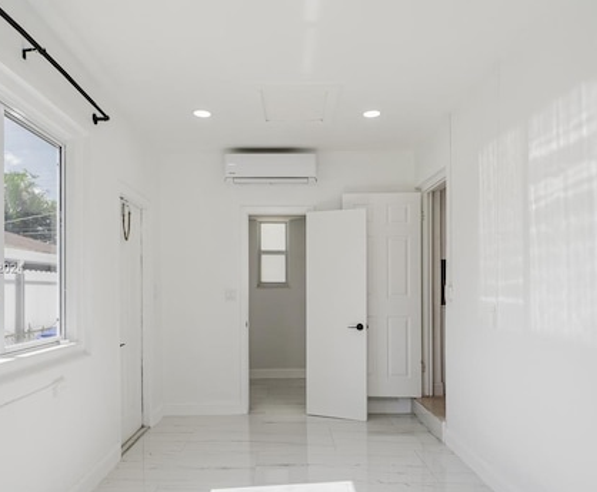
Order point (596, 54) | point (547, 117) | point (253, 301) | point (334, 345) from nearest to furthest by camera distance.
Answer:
point (596, 54) → point (547, 117) → point (334, 345) → point (253, 301)

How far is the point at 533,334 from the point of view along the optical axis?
2655 mm

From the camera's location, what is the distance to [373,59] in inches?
121

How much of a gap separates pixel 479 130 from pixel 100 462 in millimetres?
3240

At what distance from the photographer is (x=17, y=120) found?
2616mm

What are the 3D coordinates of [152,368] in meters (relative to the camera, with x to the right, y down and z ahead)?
(-1.33, 1.12, 4.73)

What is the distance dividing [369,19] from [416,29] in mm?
276

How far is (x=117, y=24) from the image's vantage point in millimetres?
2659

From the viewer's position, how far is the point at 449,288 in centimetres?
413

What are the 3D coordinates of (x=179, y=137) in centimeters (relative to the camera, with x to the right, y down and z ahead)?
(-105, -95, 470)

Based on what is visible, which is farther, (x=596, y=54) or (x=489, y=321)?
(x=489, y=321)

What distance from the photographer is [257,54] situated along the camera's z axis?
3.01 m

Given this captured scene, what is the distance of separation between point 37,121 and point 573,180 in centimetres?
259

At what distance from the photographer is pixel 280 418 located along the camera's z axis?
4932 mm

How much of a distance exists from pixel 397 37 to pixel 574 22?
84 centimetres

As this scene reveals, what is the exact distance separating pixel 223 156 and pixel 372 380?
2603mm

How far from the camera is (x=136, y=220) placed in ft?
14.9

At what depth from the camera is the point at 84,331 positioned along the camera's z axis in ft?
10.4

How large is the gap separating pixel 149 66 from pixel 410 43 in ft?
4.96

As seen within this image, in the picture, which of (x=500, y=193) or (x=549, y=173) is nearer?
(x=549, y=173)

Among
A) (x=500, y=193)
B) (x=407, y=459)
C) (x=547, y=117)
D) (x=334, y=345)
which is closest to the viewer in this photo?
(x=547, y=117)

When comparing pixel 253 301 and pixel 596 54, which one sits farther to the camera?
pixel 253 301

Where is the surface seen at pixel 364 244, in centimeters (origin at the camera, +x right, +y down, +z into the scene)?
(62, -1, 492)
